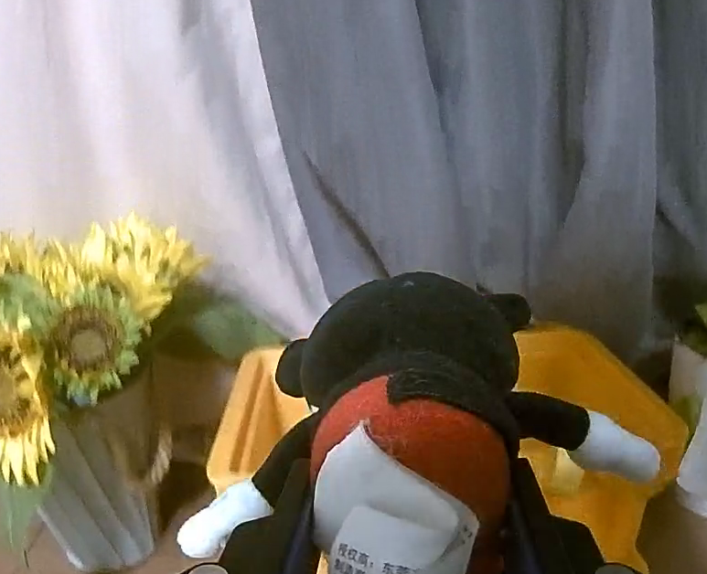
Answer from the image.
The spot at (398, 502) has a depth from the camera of 8.5 centimetres.
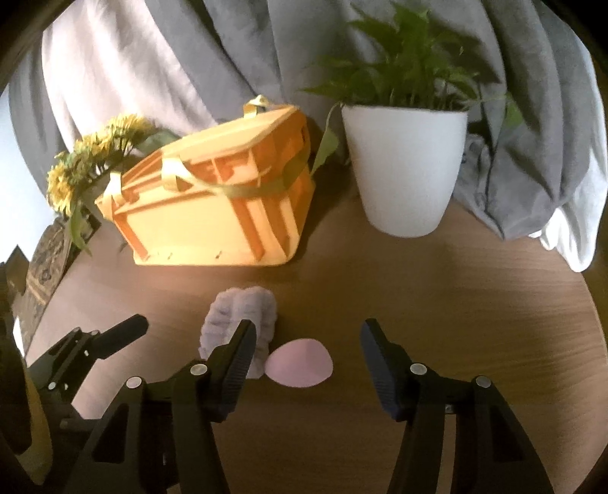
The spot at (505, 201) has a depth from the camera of 21.5 centimetres.
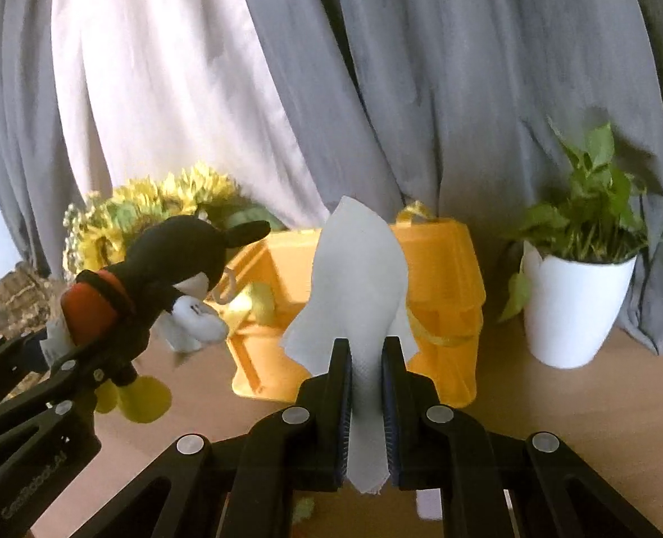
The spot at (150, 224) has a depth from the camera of 37.4 centimetres.
